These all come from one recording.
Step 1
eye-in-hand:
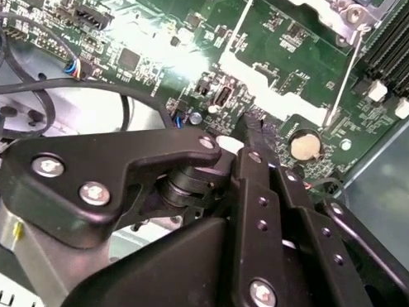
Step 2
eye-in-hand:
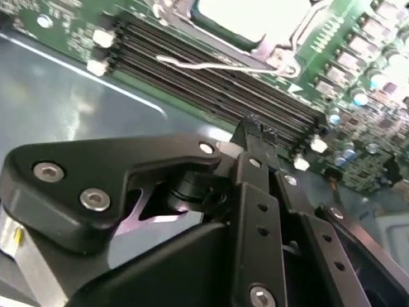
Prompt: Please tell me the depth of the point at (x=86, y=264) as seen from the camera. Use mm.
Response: 70 mm

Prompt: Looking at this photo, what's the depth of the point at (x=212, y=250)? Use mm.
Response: 77 mm

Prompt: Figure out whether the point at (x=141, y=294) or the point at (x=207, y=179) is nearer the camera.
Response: The point at (x=141, y=294)

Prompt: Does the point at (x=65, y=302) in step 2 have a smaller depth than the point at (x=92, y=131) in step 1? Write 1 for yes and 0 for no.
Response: 1

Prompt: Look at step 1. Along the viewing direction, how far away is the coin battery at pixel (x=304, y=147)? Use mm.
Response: 211 mm

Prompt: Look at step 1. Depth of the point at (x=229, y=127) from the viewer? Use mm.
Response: 216 mm

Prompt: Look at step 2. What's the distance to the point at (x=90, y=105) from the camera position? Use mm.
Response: 203 mm

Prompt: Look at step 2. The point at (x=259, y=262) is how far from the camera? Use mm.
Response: 69 mm

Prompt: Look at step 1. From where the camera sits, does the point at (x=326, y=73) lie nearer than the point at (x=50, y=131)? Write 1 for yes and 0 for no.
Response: 1

